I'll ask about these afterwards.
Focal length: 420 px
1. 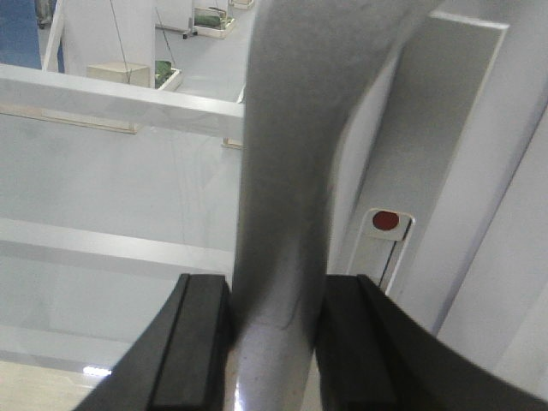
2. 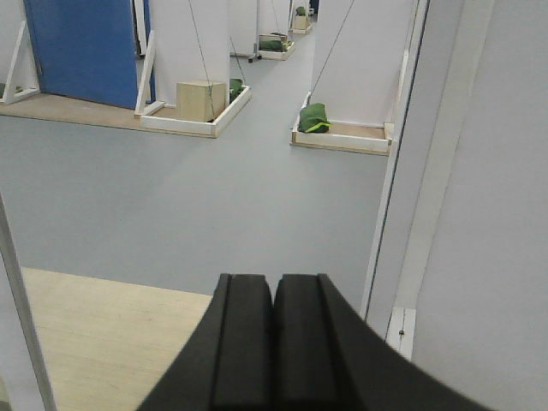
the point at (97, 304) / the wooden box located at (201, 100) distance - 71.4 inches
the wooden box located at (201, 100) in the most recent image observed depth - 113.5 inches
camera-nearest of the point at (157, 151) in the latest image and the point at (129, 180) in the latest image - the point at (129, 180) in the latest image
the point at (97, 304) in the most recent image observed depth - 53.4 inches
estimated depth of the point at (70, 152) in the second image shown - 99.0 inches
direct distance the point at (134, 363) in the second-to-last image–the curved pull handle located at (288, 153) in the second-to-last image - 1.9 inches
